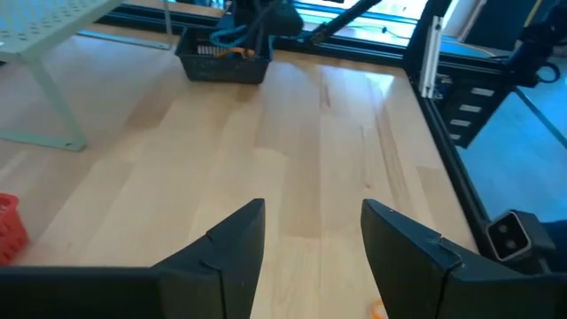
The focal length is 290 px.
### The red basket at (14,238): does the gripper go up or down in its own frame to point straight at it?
Down

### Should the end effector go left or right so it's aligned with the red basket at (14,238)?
Left

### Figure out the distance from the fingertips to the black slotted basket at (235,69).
Approximately 0.419m

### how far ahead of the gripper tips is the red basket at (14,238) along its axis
Approximately 0.118m

